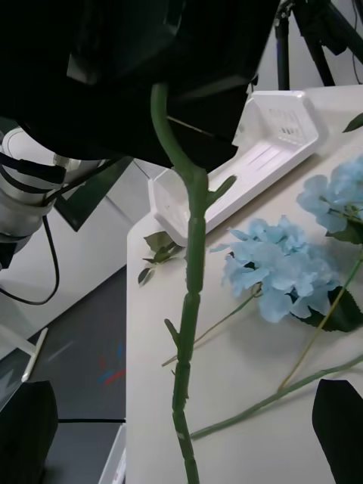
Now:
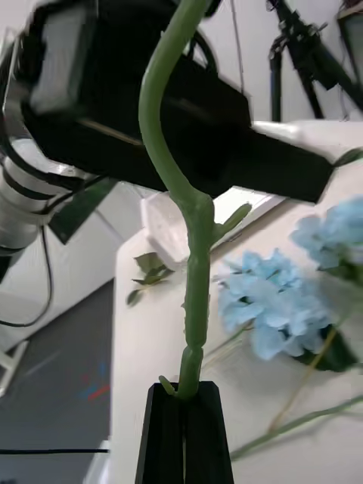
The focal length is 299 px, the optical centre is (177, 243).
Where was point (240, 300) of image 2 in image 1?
[246, 266]
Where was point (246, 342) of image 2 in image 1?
[255, 309]
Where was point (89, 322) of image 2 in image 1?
[105, 308]
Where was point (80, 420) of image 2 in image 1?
[101, 400]
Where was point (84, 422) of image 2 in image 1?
[105, 402]
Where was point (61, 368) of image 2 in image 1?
[81, 352]
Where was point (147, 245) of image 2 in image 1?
[156, 224]
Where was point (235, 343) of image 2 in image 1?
[244, 311]
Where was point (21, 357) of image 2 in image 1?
[42, 343]
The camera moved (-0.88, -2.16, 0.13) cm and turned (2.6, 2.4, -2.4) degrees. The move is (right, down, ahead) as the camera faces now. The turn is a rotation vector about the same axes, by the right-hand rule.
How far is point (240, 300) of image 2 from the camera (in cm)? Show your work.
Match in image 1: (246, 266)
Lens distortion: small
Without the rotation = (246, 266) rotated by (-2.6, -2.4, 2.4) degrees = (232, 282)
Disparity in y = 282 − 300 = -18 px
Pixels from centre = 282 − 243 = 39 px
Depth = (focal length × move down − pixels from centre × move ahead) / disparity = (299 × (-2.16) − 39 × 0.13) / (-18) = (-645.84 − 5.07) / (-18) = -650.91 / (-18) = 36.2 cm
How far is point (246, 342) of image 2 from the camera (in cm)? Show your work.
Match in image 1: (255, 309)
Lens distortion: small
Without the rotation = (255, 309) rotated by (-2.6, -2.4, 2.4) degrees = (239, 326)
Disparity in y = 326 − 342 = -16 px
Pixels from centre = 326 − 243 = 83 px
Depth = (focal length × move down − pixels from centre × move ahead) / disparity = (299 × (-2.16) − 83 × 0.13) / (-16) = (-645.84 − 10.79) / (-16) = -656.63 / (-16) = 41.0 cm
